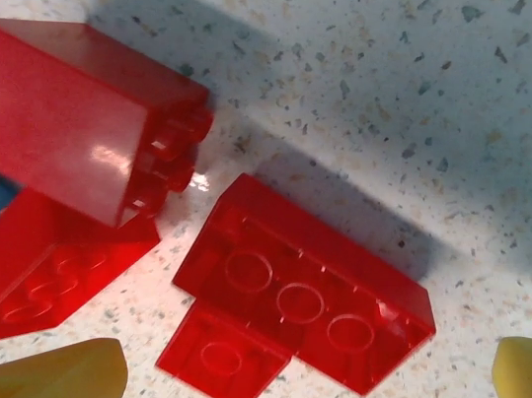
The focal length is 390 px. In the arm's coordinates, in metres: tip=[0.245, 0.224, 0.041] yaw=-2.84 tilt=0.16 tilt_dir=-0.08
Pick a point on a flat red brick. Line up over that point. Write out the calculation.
Flat red brick: at (301, 302)
Going straight down, the gripper lands at: (314, 324)
Offset right in the picture ≈ -0.003 m
Offset up in the picture ≈ 0.006 m
Picture right, in the arm's axes = (cos(yaw), sin(yaw)) = (cos(-2.84), sin(-2.84)) = (-0.955, -0.297)
Picture up, in the arm's axes = (-sin(yaw), cos(yaw)) = (0.297, -0.955)
Move = offset right × picture right + offset up × picture up = -0.003 × (-0.955, -0.297) + 0.006 × (0.297, -0.955) = (0.005, -0.005) m
New position = tip + move = (0.245, 0.224) + (0.005, -0.005) = (0.250, 0.219) m
Length of the move = √(0.005² + (-0.005)²) = 0.007 m
Lined up before moving (within 0.02 m)? 0.007 < 0.02, so yes
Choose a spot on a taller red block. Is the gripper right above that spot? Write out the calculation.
Taller red block: at (84, 141)
Going straight down, the gripper lands at: (314, 324)
Offset right in the picture ≈ -0.047 m
Offset up in the picture ≈ 0.051 m
Picture right, in the arm's axes = (cos(yaw), sin(yaw)) = (cos(-2.84), sin(-2.84)) = (-0.955, -0.297)
Picture up, in the arm's axes = (-sin(yaw), cos(yaw)) = (0.297, -0.955)
Move = offset right × picture right + offset up × picture up = -0.047 × (-0.955, -0.297) + 0.051 × (0.297, -0.955) = (0.060, -0.035) m
New position = tip + move = (0.245, 0.224) + (0.060, -0.035) = (0.305, 0.189) m
Length of the move = √(0.060² + (-0.035)²) = 0.069 m
Lined up (within 0.02 m)? 0.069 ≥ 0.02, so no
